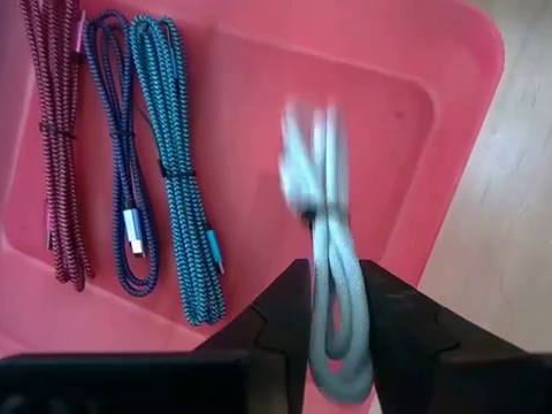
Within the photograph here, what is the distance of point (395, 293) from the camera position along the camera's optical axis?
0.258 ft

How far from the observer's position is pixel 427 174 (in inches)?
6.98

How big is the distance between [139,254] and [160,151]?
5.8 centimetres

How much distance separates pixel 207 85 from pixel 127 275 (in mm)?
114

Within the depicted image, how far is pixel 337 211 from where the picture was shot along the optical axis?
0.365ft

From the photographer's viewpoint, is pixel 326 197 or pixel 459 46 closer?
pixel 326 197

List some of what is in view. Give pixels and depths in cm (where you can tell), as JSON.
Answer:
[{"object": "white coiled cable", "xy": [323, 219]}, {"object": "pink bin", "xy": [434, 127], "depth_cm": 17.5}]

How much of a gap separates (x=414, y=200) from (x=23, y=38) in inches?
9.44

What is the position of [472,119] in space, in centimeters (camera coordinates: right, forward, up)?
(9.3, 17.0, 4.2)

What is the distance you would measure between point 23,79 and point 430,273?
10.21 inches

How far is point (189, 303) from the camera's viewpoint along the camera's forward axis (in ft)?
0.646

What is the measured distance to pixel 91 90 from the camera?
221 millimetres

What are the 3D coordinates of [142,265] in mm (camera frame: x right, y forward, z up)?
(-75, 214, -33)

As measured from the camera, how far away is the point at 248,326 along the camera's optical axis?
0.066m

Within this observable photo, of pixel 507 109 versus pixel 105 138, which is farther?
pixel 105 138

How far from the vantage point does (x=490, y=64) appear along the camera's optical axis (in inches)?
6.57

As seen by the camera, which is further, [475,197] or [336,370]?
[475,197]

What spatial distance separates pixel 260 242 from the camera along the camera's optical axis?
202 mm
